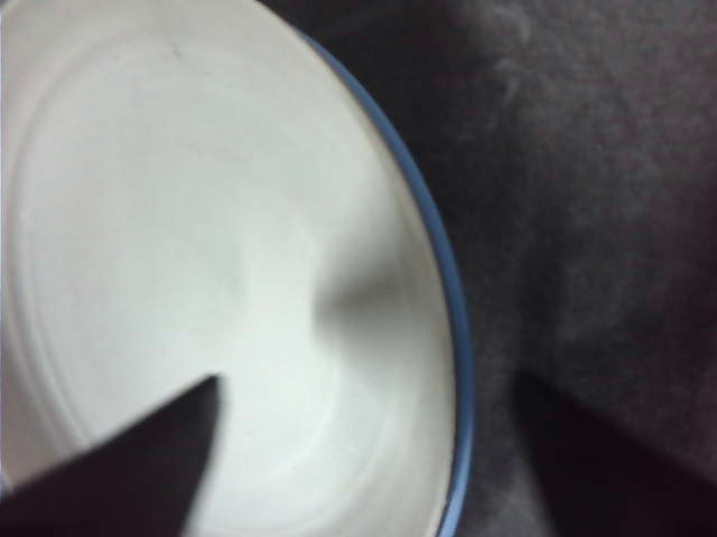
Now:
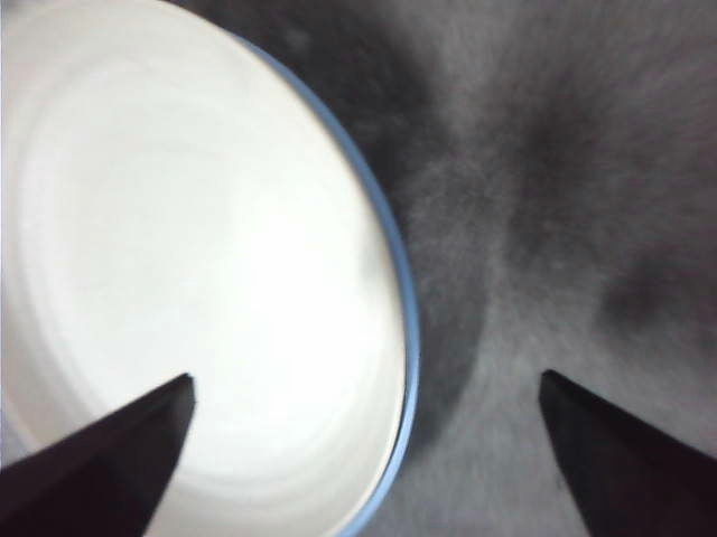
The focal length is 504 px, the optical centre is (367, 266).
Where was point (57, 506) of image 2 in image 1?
on the gripper
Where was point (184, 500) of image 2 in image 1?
hidden
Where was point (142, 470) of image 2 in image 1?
on the gripper
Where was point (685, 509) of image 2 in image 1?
on the gripper
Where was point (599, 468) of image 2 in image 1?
on the gripper
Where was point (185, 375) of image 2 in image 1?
on the gripper
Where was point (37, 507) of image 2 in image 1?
on the gripper
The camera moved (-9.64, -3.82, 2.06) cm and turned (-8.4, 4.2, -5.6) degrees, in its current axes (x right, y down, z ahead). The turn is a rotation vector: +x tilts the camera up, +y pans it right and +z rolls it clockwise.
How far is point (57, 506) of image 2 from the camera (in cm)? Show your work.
In image 1: it moves with the camera, so can't triangulate
Depth by eye ≈ 7.7 cm
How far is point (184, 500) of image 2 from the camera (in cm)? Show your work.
In image 1: hidden, so can't triangulate
Depth by eye ≈ 21.6 cm
